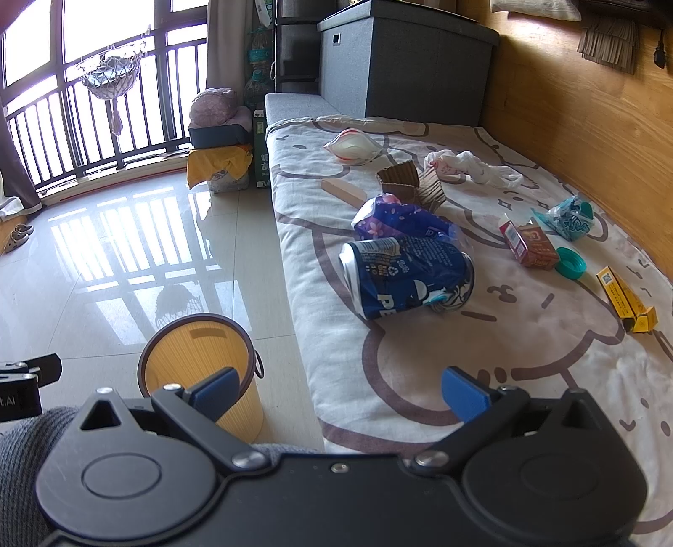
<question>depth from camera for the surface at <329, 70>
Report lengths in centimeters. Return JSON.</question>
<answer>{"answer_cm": 95.4}</answer>
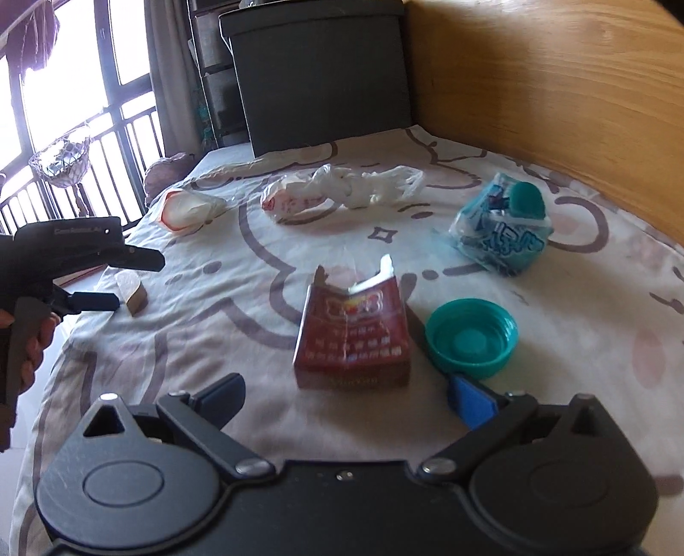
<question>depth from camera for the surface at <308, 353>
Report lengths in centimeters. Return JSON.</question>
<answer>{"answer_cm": 14.1}</answer>
